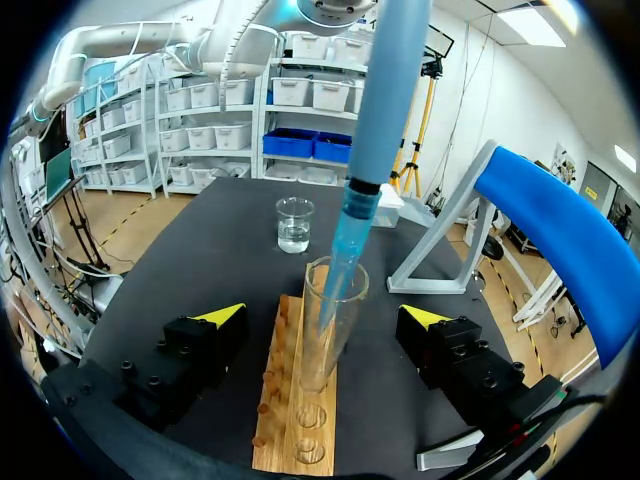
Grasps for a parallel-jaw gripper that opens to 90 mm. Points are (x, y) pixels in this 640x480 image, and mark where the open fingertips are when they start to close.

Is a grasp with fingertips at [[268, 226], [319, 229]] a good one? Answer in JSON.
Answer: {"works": true}

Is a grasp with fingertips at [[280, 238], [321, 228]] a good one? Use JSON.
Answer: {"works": false, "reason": "slips"}

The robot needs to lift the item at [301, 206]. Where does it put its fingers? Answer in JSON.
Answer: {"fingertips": [[270, 221], [317, 223]]}

